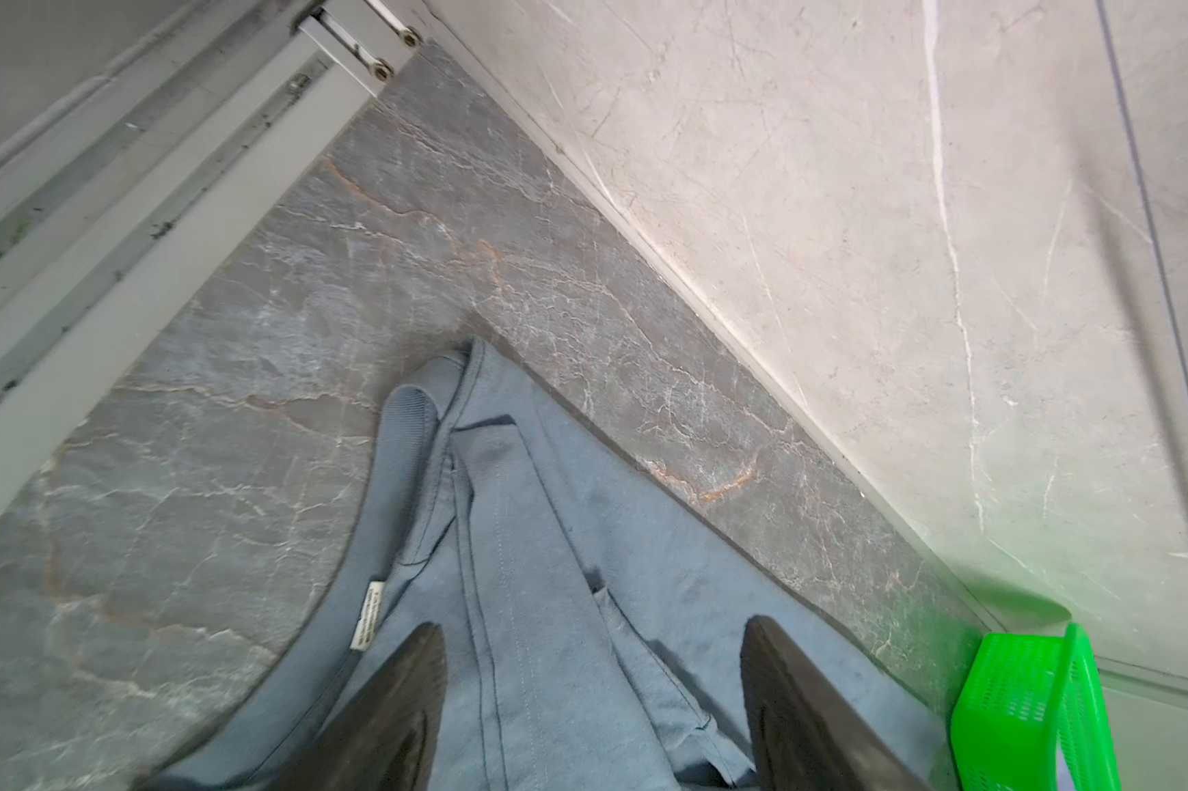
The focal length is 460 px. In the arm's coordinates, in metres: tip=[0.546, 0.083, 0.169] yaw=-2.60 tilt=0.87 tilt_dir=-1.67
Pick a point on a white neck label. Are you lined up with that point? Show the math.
White neck label: pixel (368, 615)
Where the gripper would land, going straight down: (404, 564)
Gap right in the image ≈ -0.014 m
Gap up in the image ≈ -0.019 m
Image right, in the arm's axes = (cos(yaw), sin(yaw)) = (cos(-2.60), sin(-2.60)) = (-0.857, -0.516)
Image up, in the arm's axes = (-sin(yaw), cos(yaw)) = (0.516, -0.857)
Move = gap right × image right + gap up × image up = -0.014 × (-0.857, -0.516) + (-0.019) × (0.516, -0.857) = (0.002, 0.024) m
New position = tip + move = (0.546, 0.083) + (0.002, 0.024) = (0.548, 0.107) m
Length of the move = √(0.002² + 0.024²) = 0.024 m
Lined up (within 0.02 m)? 0.024 ≥ 0.02, so no
